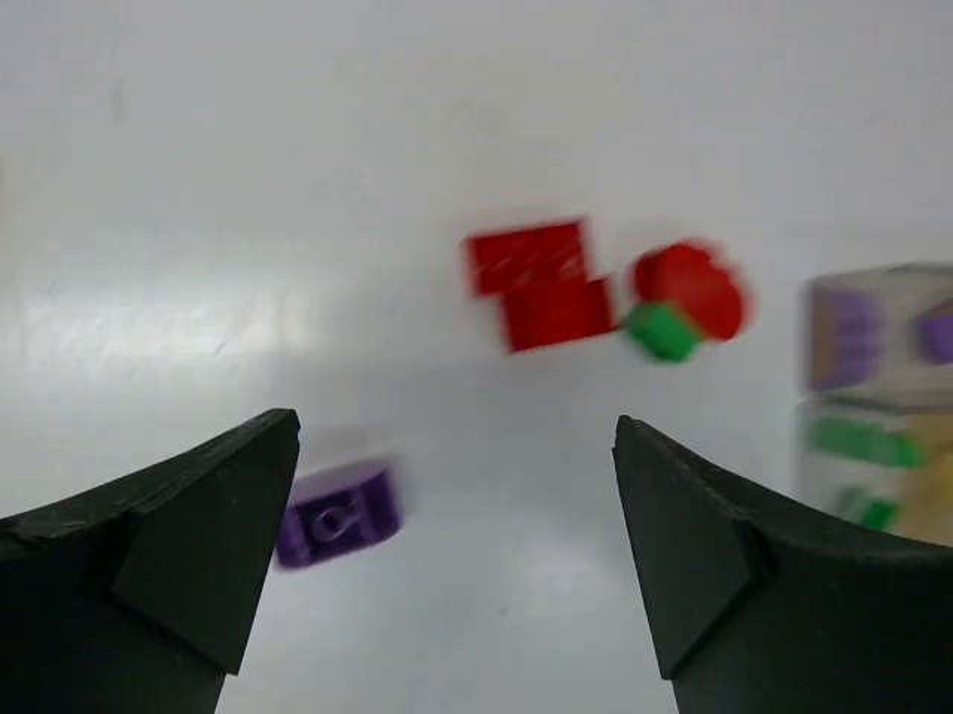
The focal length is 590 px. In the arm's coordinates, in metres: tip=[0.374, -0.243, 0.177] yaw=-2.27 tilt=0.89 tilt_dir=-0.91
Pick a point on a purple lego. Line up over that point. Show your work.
Purple lego: at (343, 509)
Going straight down, the gripper lands at: (387, 387)
Gap right in the image ~ -0.023 m
Gap up in the image ~ -0.055 m
Image right, in the arm's axes = (cos(yaw), sin(yaw)) = (cos(-2.27), sin(-2.27)) = (-0.644, -0.765)
Image up, in the arm's axes = (-sin(yaw), cos(yaw)) = (0.765, -0.644)
Move = gap right * image right + gap up * image up = -0.023 * (-0.644, -0.765) + (-0.055) * (0.765, -0.644) = (-0.027, 0.053) m
Goal = tip + move = (0.374, -0.243) + (-0.027, 0.053) = (0.347, -0.190) m
Distance to move = sqrt((-0.027)**2 + 0.053**2) = 0.059 m
Lined up before moving (within 0.02 m)? 0.059 >= 0.02, so no
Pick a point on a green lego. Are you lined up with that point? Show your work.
Green lego: at (657, 326)
Going straight down, the gripper lands at: (387, 387)
Gap right in the image ~ 0.141 m
Gap up in the image ~ 0.035 m
Image right, in the arm's axes = (cos(yaw), sin(yaw)) = (cos(-2.27), sin(-2.27)) = (-0.644, -0.765)
Image up, in the arm's axes = (-sin(yaw), cos(yaw)) = (0.765, -0.644)
Move = gap right * image right + gap up * image up = 0.141 * (-0.644, -0.765) + 0.035 * (0.765, -0.644) = (-0.064, -0.130) m
Goal = tip + move = (0.374, -0.243) + (-0.064, -0.130) = (0.310, -0.373) m
Distance to move = sqrt((-0.064)**2 + (-0.130)**2) = 0.145 m
Lined up (within 0.02 m)? 0.145 >= 0.02, so no
